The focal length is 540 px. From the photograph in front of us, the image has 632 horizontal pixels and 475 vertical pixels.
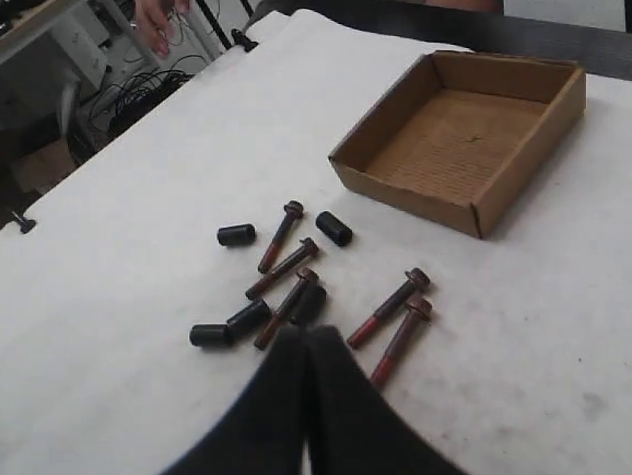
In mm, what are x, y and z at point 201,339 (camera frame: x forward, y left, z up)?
(441, 93, -83)

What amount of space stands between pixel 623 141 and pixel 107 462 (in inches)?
18.00

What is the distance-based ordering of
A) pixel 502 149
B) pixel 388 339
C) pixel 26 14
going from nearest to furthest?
pixel 388 339 → pixel 502 149 → pixel 26 14

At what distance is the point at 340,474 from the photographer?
67 mm

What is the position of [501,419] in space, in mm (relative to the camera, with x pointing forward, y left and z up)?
(321, -108, -106)

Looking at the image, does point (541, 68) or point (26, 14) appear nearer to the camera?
point (541, 68)

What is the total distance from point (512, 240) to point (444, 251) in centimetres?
4.8

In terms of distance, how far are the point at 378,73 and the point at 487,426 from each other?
1.315 feet

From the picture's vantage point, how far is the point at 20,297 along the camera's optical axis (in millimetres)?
613

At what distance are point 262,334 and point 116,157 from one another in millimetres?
426

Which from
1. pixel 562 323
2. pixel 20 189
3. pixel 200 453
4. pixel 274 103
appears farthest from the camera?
pixel 20 189

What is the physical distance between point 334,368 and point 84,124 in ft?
6.959

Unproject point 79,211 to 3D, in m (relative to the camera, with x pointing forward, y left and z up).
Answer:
(0.681, 0.300, 0.033)

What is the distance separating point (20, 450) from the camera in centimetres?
46.4

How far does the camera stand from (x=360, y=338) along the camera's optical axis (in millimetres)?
389

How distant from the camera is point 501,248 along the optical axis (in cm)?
39.0

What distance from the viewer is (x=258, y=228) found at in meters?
0.515

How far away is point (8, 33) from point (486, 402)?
174.8 cm

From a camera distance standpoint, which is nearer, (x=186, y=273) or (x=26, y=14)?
(x=186, y=273)

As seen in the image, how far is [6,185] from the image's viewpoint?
2110 mm

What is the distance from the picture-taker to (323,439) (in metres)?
0.084

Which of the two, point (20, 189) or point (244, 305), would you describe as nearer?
point (244, 305)

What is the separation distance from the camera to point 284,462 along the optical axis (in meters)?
0.069
